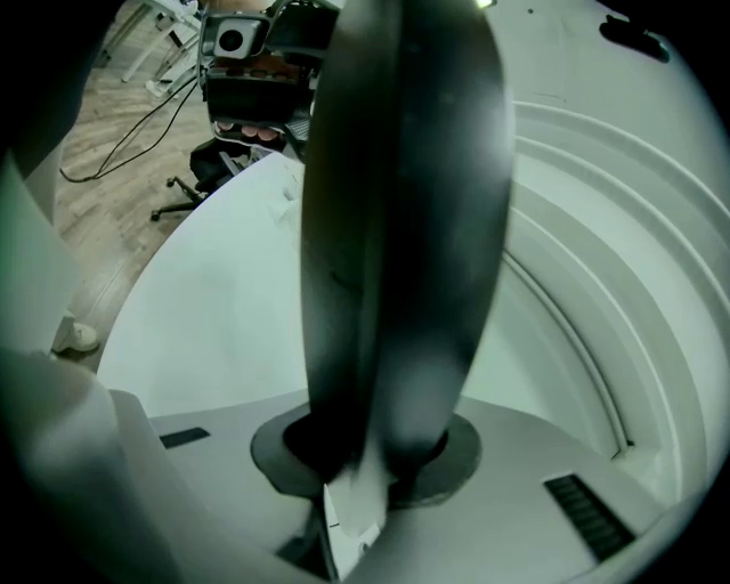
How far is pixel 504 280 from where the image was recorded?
2.779 ft

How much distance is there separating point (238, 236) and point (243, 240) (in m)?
0.018

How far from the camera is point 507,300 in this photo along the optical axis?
78.7 centimetres

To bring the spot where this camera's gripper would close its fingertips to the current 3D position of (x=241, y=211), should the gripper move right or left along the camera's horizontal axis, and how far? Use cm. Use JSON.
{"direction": "left", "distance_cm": 40.7}

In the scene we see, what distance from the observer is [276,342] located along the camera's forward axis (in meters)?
0.406

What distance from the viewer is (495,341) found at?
71.4 centimetres

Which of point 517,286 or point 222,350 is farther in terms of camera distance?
point 517,286

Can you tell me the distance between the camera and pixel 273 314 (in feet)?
1.454

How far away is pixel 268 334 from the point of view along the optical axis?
39.4 centimetres

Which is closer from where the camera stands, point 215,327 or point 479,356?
point 215,327

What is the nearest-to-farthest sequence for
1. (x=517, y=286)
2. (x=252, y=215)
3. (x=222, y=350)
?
1. (x=222, y=350)
2. (x=252, y=215)
3. (x=517, y=286)

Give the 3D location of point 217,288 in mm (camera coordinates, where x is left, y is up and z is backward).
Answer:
(317, 16, -299)

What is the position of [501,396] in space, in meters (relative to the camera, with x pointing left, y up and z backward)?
(-0.589, -0.444, -0.582)

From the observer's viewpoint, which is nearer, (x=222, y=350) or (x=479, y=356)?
(x=222, y=350)

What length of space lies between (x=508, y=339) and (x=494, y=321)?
0.378 feet

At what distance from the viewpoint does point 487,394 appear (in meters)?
0.613

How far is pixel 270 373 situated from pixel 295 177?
1622 millimetres

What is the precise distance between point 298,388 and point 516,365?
0.896m

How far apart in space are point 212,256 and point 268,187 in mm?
644

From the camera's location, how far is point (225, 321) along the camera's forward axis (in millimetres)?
291

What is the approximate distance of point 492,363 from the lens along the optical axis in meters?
0.672

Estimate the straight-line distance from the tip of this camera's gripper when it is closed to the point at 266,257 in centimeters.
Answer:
55.5

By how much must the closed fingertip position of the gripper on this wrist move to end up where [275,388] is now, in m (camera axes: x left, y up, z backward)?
(0.197, -0.155, -0.226)

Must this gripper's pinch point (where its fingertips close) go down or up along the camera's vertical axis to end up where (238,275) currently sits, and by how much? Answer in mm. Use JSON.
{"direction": "up", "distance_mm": 103}

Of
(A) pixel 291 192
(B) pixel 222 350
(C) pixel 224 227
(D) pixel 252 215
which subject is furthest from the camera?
(A) pixel 291 192

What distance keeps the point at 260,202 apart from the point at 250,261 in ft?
1.166

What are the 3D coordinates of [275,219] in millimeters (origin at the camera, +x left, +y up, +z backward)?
(401, 333, -672)
